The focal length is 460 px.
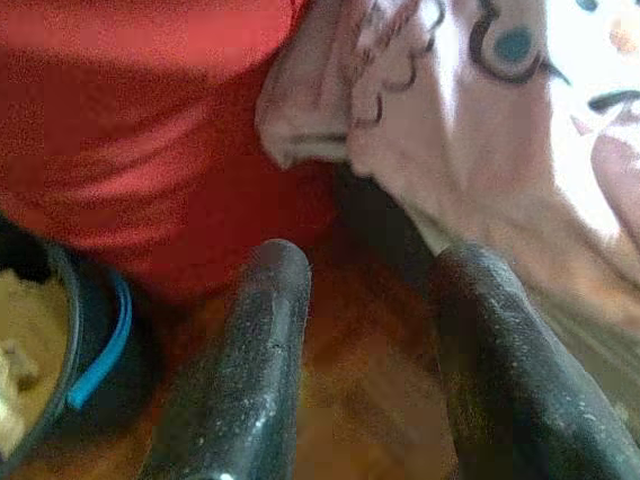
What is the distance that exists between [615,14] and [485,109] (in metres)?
0.108

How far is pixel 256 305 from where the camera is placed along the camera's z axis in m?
0.074

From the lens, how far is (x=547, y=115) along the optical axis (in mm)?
285

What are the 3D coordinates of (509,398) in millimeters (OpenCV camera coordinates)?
(25, 21, 59)

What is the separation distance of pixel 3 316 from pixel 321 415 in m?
0.424

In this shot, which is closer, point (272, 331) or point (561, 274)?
point (272, 331)

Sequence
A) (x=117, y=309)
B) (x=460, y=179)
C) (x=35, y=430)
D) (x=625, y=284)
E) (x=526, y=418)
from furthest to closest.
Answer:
(x=117, y=309) → (x=35, y=430) → (x=460, y=179) → (x=625, y=284) → (x=526, y=418)

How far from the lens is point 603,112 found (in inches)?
11.35

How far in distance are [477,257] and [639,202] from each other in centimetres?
24.9

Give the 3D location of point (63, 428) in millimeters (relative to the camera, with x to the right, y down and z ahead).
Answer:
(-241, 177, 429)

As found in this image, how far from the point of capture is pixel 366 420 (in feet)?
2.154

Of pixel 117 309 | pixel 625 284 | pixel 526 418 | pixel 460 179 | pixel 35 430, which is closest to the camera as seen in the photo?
pixel 526 418

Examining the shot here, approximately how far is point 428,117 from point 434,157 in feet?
0.098

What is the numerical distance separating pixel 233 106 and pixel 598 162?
0.319 metres

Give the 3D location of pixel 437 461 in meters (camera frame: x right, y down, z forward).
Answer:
(0.166, 0.313, 0.629)

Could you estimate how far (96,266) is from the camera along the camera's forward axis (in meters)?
0.505

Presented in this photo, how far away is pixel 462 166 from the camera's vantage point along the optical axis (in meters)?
0.330

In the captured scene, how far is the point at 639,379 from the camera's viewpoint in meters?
0.353

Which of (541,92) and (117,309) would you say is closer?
(541,92)

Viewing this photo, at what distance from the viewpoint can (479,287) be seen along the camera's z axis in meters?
0.078

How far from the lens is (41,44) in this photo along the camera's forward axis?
0.799 feet

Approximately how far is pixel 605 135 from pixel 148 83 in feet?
0.970

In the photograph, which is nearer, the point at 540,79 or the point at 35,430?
the point at 540,79
